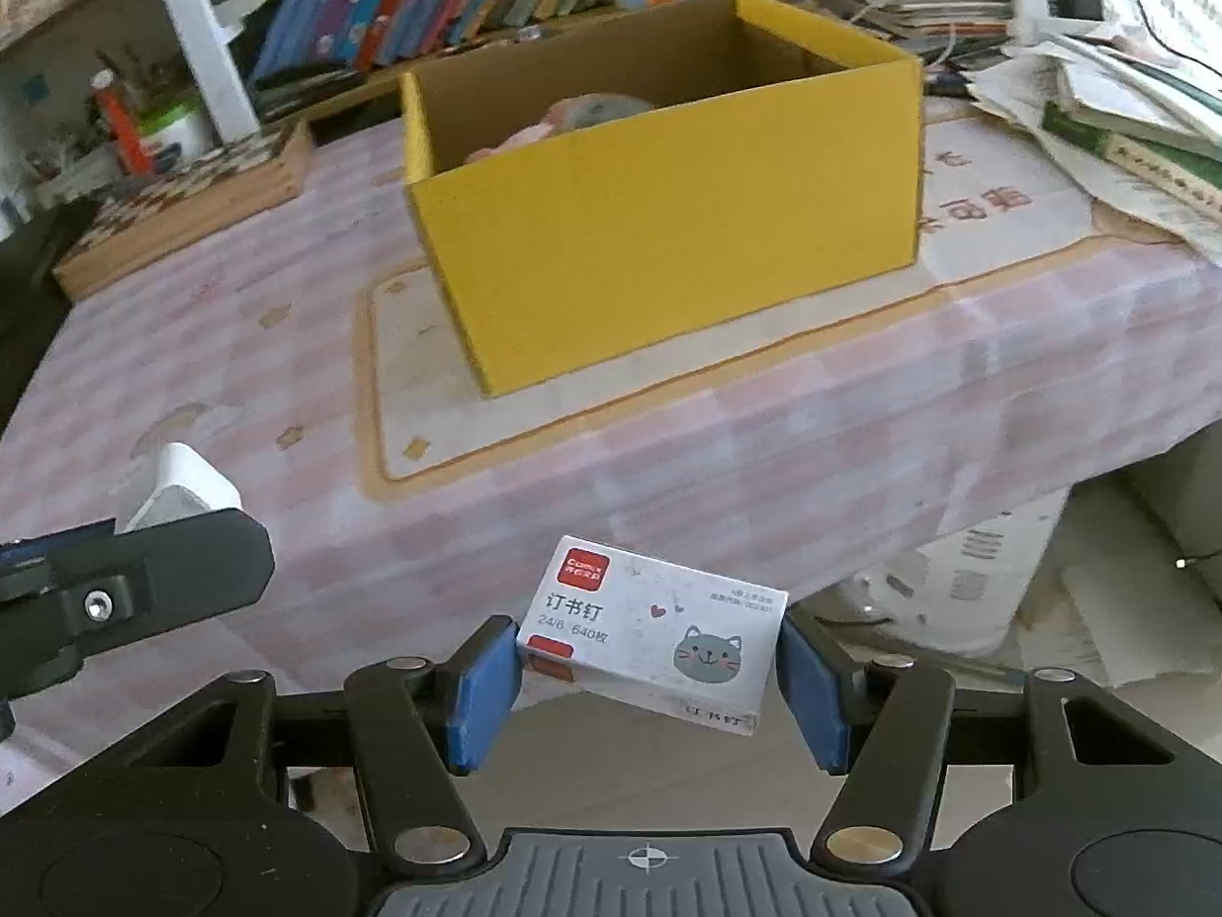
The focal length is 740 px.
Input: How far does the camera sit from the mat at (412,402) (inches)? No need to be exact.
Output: 14 in
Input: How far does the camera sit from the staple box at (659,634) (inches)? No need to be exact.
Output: 5 in
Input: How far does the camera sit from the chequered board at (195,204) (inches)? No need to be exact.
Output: 22 in
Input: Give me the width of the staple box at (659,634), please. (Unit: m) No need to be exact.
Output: 0.03 m
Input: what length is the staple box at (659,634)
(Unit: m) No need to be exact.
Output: 0.05 m
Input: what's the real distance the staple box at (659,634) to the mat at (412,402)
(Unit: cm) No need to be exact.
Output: 26 cm
